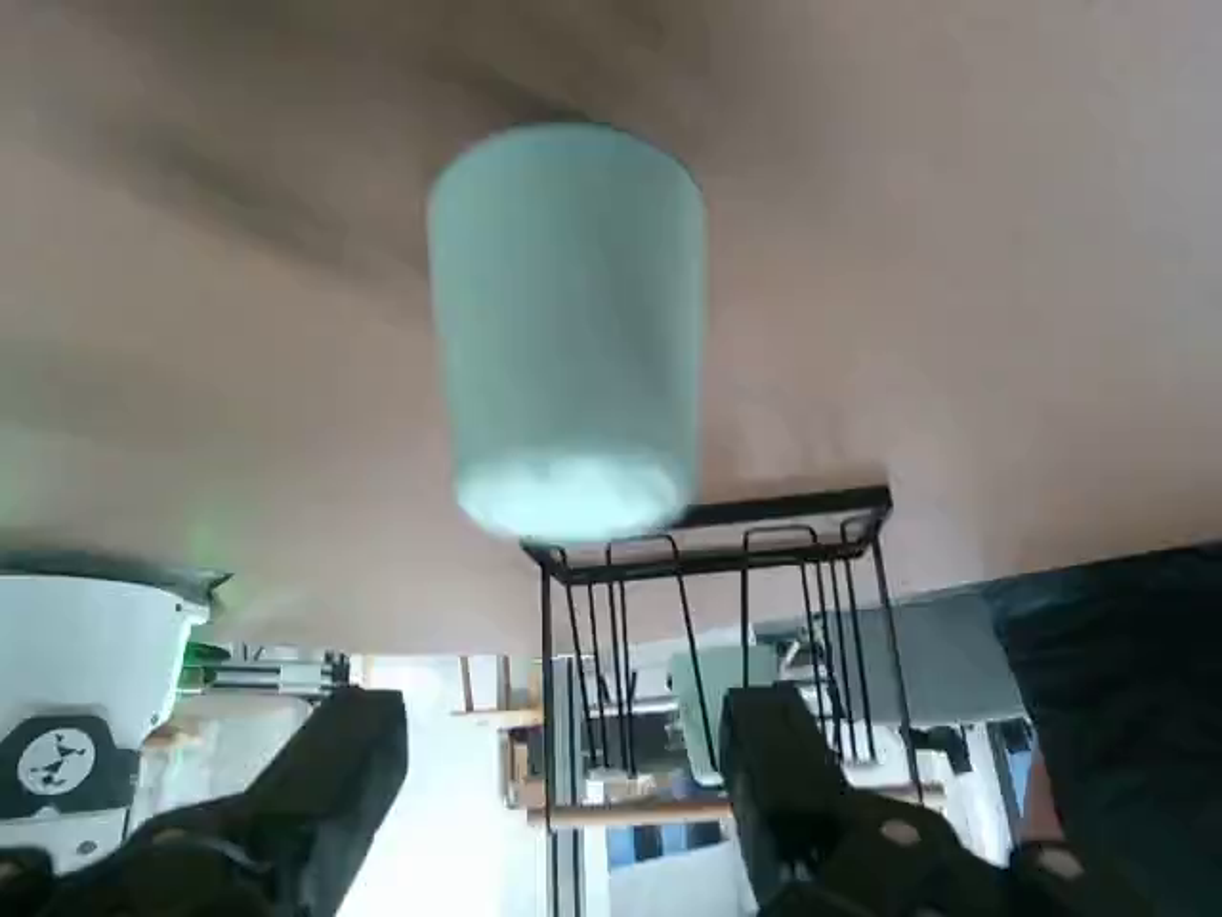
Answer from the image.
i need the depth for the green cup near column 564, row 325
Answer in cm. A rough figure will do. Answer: Roughly 16 cm from the viewpoint.
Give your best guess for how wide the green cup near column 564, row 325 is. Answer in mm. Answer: Probably around 64 mm.
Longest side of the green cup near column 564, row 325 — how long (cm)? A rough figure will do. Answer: Estimated 10 cm.
